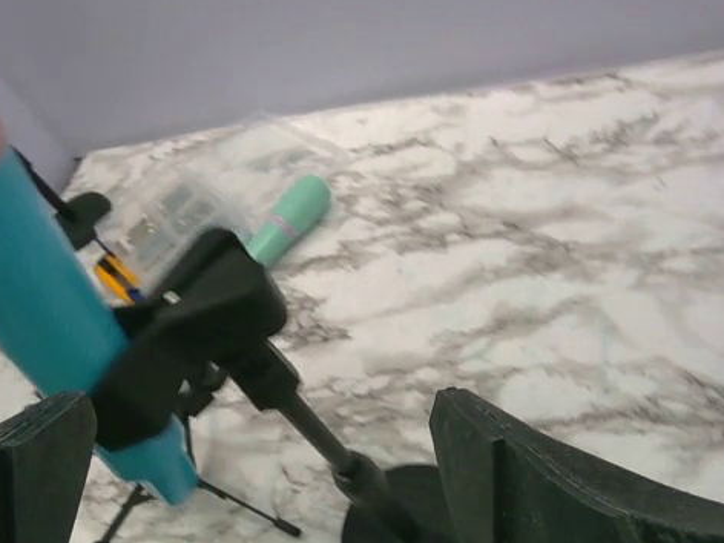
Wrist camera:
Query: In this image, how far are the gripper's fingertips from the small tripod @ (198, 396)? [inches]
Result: From the end effector fingertips to the small tripod @ (198, 396) it is 7.9 inches.
